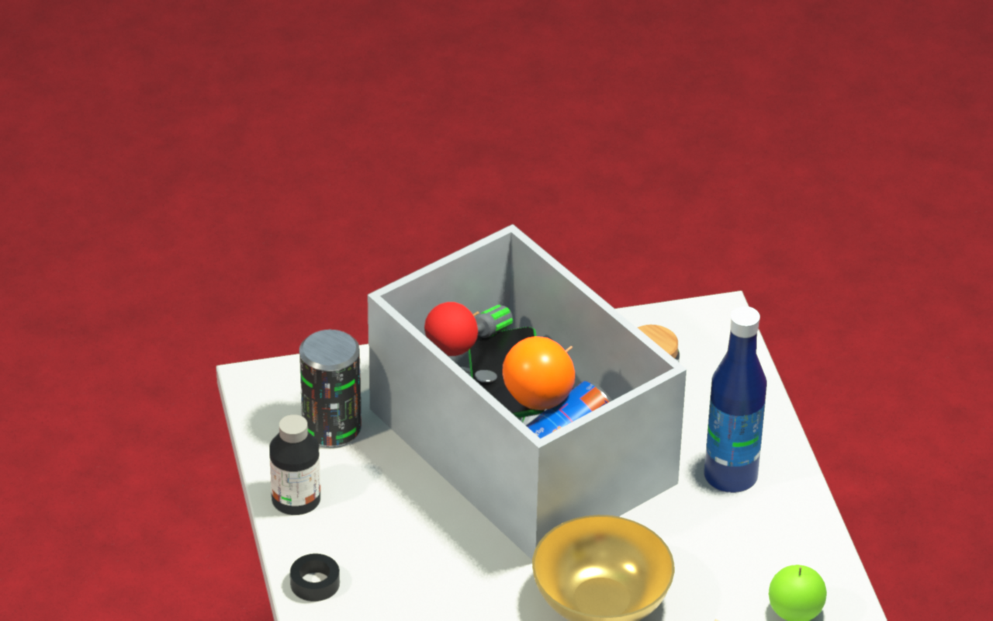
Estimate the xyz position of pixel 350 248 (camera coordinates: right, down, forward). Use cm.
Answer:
(-21.9, -9.4, 465.4)

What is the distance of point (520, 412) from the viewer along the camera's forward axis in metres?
3.342

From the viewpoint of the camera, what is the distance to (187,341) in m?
4.492

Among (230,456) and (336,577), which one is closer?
(336,577)

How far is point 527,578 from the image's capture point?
3296 mm

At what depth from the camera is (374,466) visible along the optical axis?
3.421 m

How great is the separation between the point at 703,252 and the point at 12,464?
3.561 ft

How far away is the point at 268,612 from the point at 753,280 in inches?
37.94

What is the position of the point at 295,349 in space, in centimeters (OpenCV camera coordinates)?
(-28.9, 5.6, 448.1)

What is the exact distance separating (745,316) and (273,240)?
1524 millimetres

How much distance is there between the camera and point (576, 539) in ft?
10.818

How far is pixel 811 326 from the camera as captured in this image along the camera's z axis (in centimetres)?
453.5

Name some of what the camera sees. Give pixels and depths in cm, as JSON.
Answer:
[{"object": "screwdriver", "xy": [493, 320], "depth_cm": 345.3}, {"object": "bowl", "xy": [603, 569], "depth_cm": 330.0}]

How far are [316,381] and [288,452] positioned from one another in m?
0.104

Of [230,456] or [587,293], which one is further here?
[230,456]

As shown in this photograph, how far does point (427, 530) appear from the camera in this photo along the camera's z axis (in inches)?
131.80

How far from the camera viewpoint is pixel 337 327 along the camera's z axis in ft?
14.827

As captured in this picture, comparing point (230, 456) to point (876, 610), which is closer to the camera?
point (876, 610)
